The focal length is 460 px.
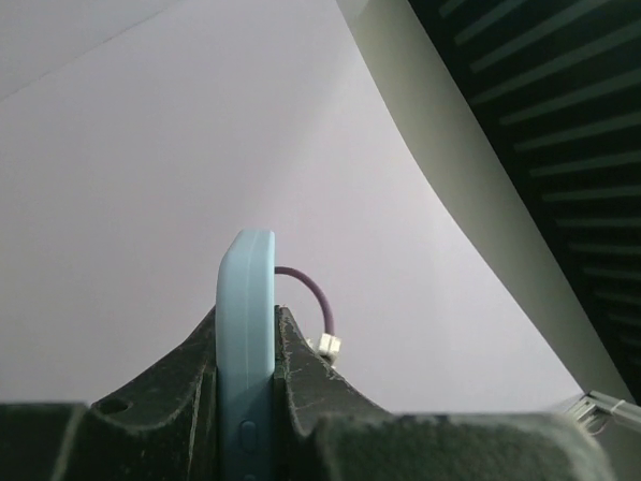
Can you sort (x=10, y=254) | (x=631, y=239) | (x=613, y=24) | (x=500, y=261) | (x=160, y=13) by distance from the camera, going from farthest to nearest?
(x=500, y=261)
(x=631, y=239)
(x=613, y=24)
(x=160, y=13)
(x=10, y=254)

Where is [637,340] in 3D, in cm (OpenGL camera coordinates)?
(168.3, -53.6, -261.4)

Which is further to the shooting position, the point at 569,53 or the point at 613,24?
the point at 569,53

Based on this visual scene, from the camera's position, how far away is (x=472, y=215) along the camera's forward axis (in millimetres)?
2474

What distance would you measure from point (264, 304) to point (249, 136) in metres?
0.749

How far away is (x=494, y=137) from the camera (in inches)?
98.22

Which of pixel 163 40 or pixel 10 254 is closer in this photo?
pixel 10 254

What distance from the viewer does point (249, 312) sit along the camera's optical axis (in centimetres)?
10.1

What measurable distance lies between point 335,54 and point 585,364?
2.520 metres

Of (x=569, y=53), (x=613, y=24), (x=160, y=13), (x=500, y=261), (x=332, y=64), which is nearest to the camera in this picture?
(x=160, y=13)

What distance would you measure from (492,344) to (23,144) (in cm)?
91.1

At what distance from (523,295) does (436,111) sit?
3.546 ft

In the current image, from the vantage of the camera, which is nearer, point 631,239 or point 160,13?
point 160,13

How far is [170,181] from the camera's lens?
30.43 inches

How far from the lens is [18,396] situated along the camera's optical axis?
692mm

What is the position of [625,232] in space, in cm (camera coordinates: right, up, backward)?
(140.0, 3.8, -225.2)

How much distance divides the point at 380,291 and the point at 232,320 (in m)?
0.787

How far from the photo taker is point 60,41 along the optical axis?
26.82 inches

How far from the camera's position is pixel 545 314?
2.596 m

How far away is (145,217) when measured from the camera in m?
0.759

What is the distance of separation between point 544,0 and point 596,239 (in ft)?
3.901

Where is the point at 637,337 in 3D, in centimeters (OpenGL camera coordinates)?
(167.4, -51.6, -260.0)

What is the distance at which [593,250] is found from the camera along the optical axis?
8.073 ft
